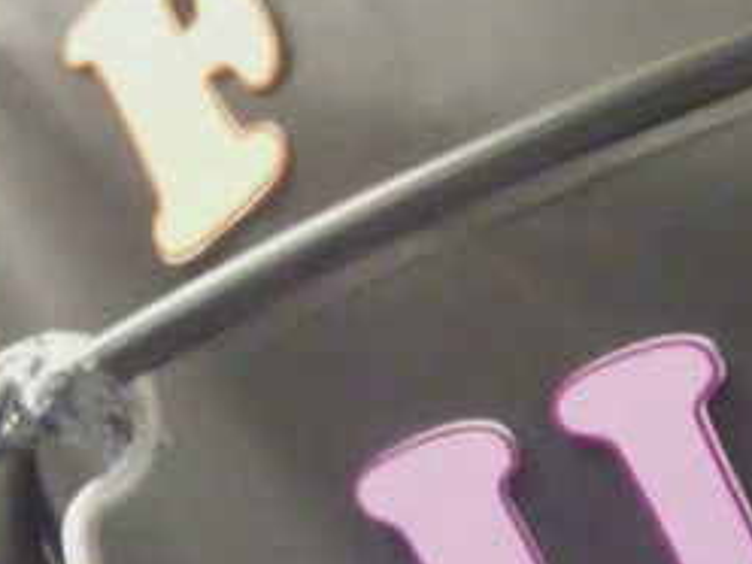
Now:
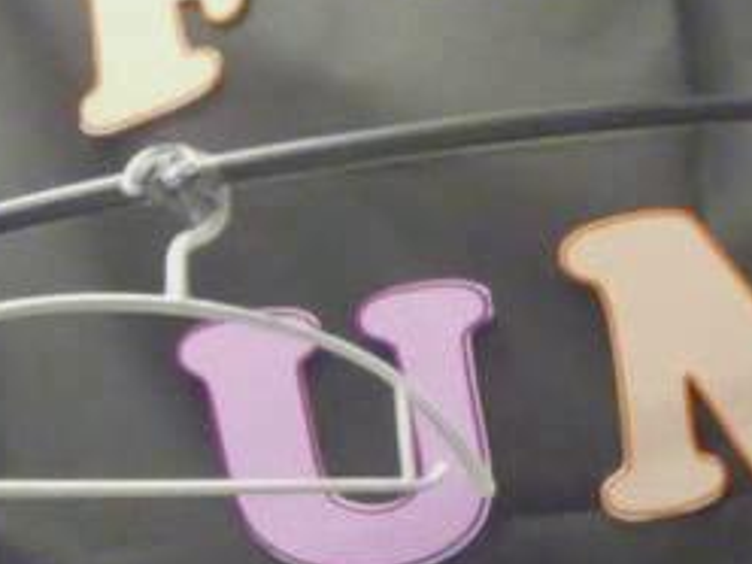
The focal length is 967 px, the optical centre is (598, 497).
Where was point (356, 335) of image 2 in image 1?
[560, 436]
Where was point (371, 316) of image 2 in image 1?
[571, 409]
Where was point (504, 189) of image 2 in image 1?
[693, 198]
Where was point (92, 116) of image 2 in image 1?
[167, 241]
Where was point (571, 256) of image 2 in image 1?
out of view
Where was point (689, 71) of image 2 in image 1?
out of view
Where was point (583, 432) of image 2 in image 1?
out of view
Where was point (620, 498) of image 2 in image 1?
out of view
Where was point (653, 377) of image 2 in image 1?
out of view
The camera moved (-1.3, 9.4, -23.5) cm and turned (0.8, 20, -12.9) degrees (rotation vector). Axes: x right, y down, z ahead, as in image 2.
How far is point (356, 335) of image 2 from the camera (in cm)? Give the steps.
Match in image 1: (560, 436)
Lens distortion: too large to triangulate
Depth by eye ~ 85.1 cm
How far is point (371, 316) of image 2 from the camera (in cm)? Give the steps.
Match in image 1: (571, 409)
Lens distortion: too large to triangulate
Depth by eye ~ 84.6 cm
